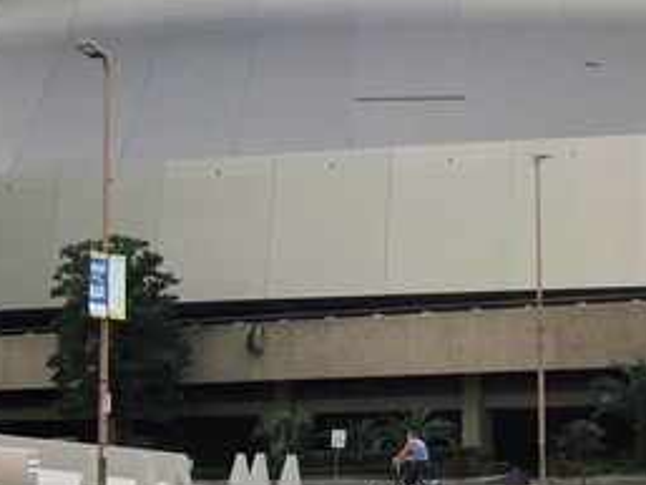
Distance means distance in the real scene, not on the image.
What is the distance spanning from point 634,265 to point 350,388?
11.5m

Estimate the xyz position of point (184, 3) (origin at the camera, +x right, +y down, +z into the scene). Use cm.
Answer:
(-562, -973, 7350)

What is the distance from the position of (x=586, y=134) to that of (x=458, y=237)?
23.0 feet

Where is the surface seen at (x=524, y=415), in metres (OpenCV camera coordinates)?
(7.46, 6.42, 66.78)

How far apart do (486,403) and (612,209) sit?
318 inches

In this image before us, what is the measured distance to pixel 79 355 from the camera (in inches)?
2457

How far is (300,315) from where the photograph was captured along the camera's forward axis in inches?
2643

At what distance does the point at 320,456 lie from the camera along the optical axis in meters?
58.4

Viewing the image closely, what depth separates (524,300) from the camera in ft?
212

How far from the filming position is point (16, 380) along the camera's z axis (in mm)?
67595

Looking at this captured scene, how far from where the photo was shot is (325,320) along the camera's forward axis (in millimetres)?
62923

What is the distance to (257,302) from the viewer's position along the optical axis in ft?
220

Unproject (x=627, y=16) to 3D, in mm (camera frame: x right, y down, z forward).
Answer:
(11939, -8879, 70281)

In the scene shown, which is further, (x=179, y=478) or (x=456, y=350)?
(x=456, y=350)

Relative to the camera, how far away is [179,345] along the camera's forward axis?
210ft

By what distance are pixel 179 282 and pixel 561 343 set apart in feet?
48.0

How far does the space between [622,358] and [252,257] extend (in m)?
14.7

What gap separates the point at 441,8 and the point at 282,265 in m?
12.8

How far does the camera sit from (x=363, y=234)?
64.6 meters

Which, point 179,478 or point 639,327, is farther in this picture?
point 639,327
